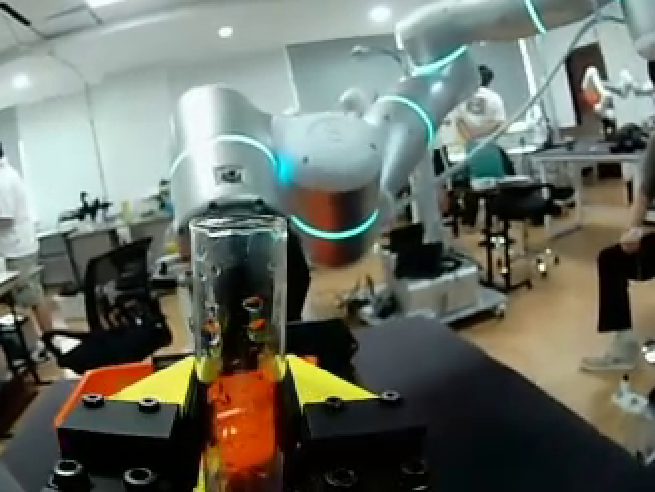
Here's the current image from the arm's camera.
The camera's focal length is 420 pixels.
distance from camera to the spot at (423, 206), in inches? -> about 102.5 inches
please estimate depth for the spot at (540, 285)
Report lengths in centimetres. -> about 255.0 centimetres
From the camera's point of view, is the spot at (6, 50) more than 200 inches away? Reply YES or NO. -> NO
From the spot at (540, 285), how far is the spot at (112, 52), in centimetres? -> about 435.6 centimetres
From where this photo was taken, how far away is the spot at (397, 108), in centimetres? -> about 53.4 centimetres
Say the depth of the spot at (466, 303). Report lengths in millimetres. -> about 2268 millimetres
